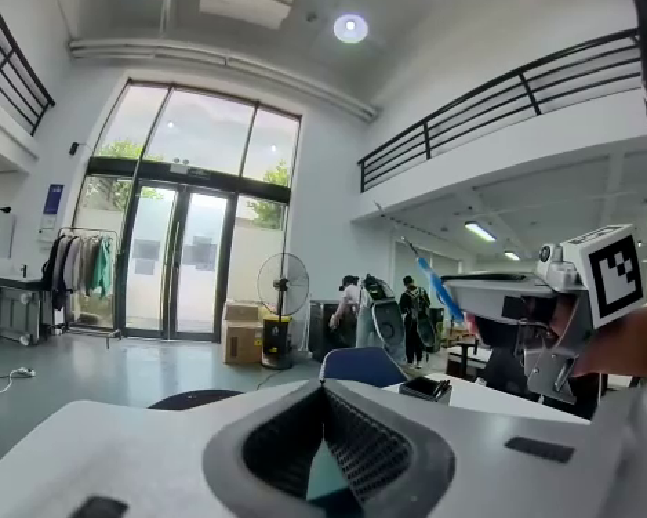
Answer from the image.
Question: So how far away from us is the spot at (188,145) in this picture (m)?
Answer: 3.03

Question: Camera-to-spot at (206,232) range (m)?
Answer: 3.09

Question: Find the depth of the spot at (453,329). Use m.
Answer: 5.08

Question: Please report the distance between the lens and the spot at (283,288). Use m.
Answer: 2.70

